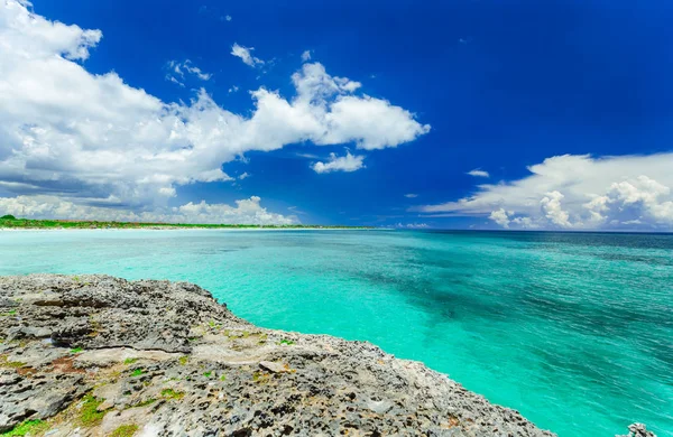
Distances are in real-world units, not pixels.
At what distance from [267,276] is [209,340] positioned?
880 inches

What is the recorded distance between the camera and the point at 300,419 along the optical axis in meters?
5.95

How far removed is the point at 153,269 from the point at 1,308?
25717 millimetres

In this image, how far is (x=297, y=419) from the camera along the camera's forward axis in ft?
19.5

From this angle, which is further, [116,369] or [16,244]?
[16,244]

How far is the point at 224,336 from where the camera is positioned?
11195 mm

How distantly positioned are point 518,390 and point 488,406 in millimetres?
4931

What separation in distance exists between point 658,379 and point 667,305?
16.9 m

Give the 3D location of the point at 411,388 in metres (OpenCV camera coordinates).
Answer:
(2.24, 5.11, 8.40)

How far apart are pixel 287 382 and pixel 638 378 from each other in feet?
51.1

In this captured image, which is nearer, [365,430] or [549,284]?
[365,430]

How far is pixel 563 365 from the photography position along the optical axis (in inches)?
519

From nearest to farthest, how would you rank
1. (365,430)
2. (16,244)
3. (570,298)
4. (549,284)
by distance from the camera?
(365,430) → (570,298) → (549,284) → (16,244)

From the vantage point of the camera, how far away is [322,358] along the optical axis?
31.8 feet

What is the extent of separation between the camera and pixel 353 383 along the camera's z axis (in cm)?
797

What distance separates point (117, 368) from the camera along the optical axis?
25.9ft

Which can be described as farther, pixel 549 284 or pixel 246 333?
pixel 549 284

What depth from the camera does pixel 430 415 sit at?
6.58 metres

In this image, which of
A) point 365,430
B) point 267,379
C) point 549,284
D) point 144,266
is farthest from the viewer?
point 144,266

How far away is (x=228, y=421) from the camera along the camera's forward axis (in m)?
5.66

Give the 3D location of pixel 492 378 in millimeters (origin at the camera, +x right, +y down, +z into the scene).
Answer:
(6882, 7030, 12289)

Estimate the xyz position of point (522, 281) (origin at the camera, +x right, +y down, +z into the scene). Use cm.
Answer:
(2143, 731, 3225)

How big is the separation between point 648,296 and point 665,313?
646cm
